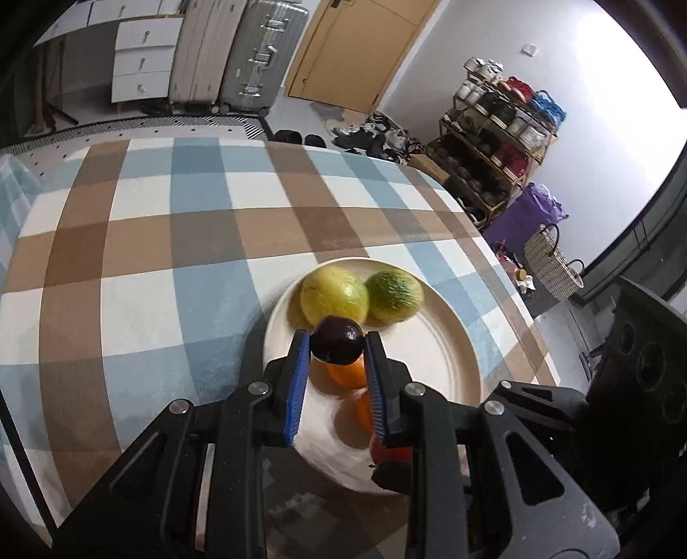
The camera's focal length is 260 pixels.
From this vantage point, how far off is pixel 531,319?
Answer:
I'd say 38 cm.
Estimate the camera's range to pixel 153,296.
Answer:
The camera is 16 cm from pixel 153,296.
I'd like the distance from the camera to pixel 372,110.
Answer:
Pixel 372,110 sits about 224 cm away.
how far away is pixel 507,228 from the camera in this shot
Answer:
Estimated at 125 cm.
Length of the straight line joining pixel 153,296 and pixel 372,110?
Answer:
Straight line: 265 cm.
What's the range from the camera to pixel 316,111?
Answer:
I'd say 181 cm.
